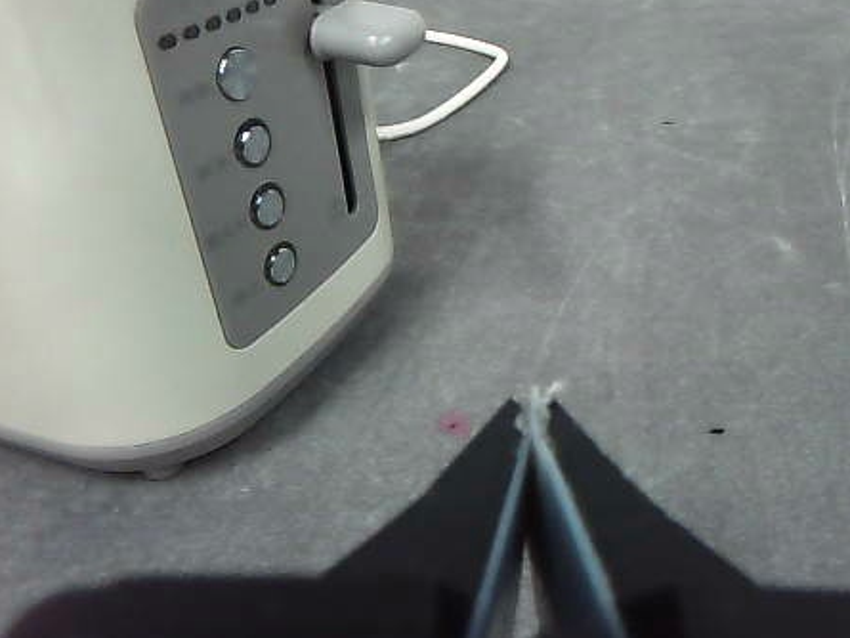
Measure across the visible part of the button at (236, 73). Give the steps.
True size ~ 1.4 cm
Edge pixels: (236, 48), (236, 100)
Size in the image = 100 - 48 = 52 px
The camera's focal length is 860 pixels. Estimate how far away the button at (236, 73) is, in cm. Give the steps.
Distance = focal length * true size / size in the image = 860 * 1.4 / 52 = 23.2 cm
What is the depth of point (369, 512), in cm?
26.7
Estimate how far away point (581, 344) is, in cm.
33.2
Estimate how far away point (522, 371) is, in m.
0.320
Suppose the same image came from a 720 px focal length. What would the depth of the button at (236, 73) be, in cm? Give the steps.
Distance = focal length * true size / size in the image = 720 * 1.4 / 52 = 19.4 cm
